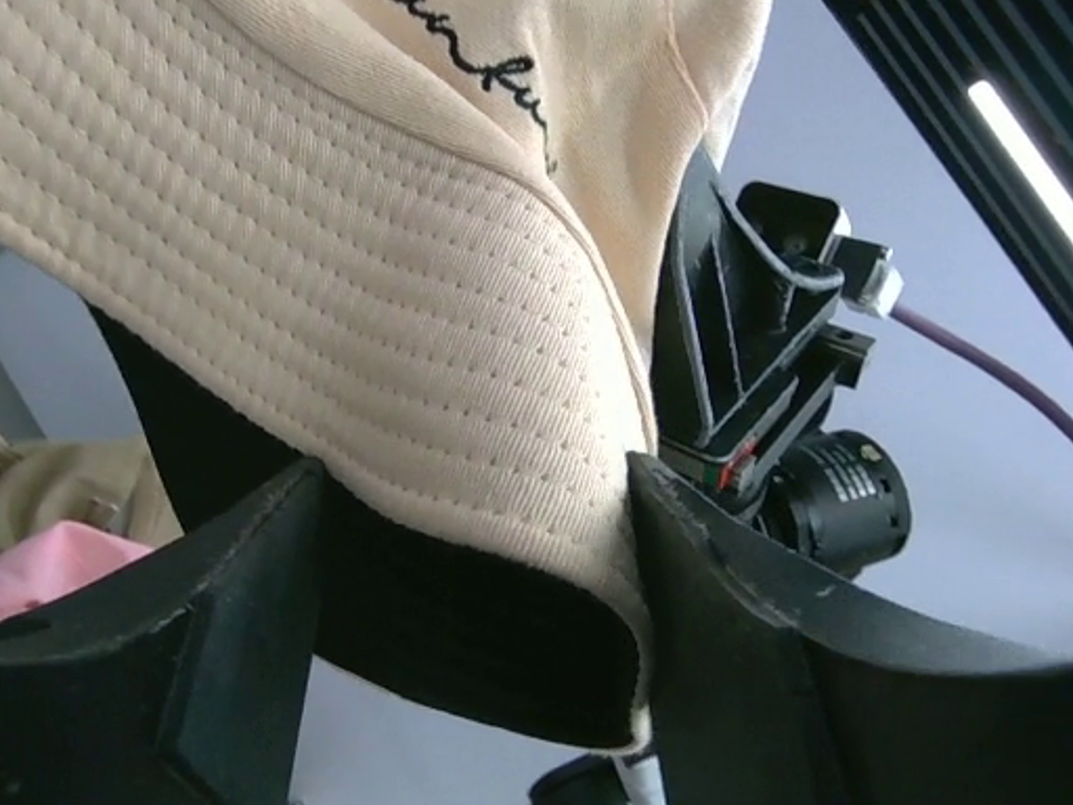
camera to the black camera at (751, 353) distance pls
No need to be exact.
247 millimetres
